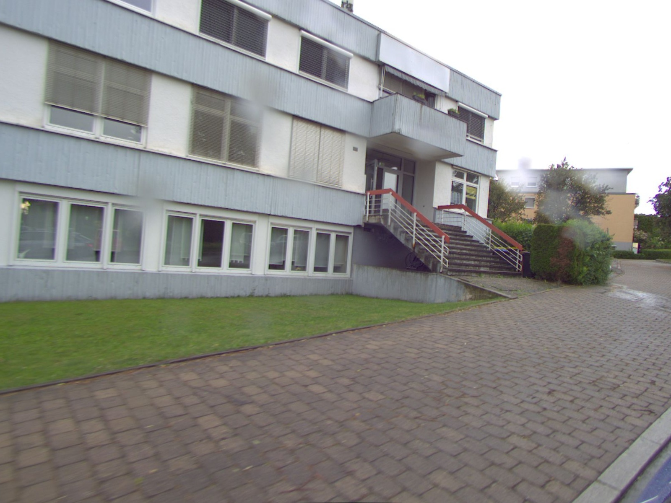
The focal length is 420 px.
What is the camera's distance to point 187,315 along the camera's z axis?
788 cm

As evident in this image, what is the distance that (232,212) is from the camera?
12.6 m

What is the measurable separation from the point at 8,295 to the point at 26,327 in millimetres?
4032

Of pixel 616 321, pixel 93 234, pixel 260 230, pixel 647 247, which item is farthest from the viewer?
pixel 647 247

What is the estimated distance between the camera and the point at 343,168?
14.8m

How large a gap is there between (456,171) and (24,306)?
17.8m

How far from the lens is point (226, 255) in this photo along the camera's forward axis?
41.1 feet

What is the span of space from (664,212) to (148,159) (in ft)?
102

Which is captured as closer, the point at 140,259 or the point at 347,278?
the point at 140,259

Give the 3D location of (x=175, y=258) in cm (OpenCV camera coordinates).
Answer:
(-449, 18, 1195)

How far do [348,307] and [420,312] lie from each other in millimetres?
2151

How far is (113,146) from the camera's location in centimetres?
1055

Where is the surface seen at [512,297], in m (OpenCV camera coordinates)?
(4.30, 1.08, 9.95)

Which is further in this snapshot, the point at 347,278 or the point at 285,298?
the point at 347,278

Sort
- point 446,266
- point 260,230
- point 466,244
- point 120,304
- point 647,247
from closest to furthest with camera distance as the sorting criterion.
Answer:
point 120,304
point 446,266
point 260,230
point 466,244
point 647,247

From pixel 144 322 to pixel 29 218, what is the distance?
16.9 ft

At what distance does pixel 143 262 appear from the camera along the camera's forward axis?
11199mm

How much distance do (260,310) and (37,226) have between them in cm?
580

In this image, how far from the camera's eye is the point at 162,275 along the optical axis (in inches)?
448

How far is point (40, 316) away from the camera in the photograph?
292 inches

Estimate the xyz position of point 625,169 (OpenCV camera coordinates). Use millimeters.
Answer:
(34581, -9314, 48011)

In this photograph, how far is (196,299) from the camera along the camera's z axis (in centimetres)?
1119

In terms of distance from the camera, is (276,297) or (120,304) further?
(276,297)
